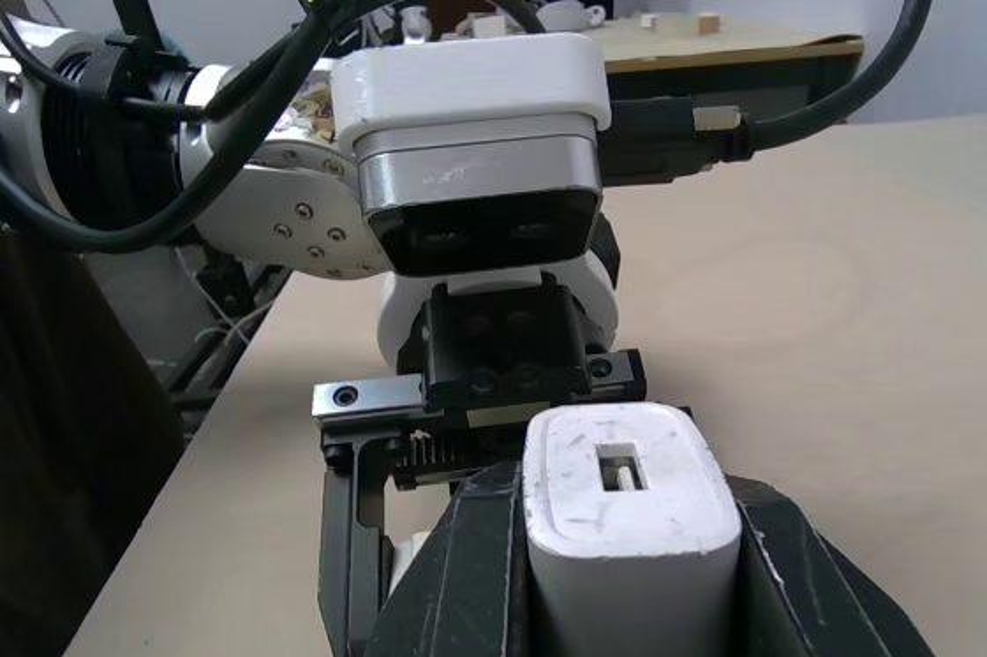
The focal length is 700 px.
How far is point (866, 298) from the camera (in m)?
0.328
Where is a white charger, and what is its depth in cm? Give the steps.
Location: (631, 520)
Opposite edges: (543, 612), (728, 612)
Size in the image = 728 - 543 = 185 px
True size ≈ 1.9 cm
Distance from the camera = focal length * true size / size in the image = 700 * 1.9 / 185 = 7.2 cm
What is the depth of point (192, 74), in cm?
21.1
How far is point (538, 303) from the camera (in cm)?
16.8
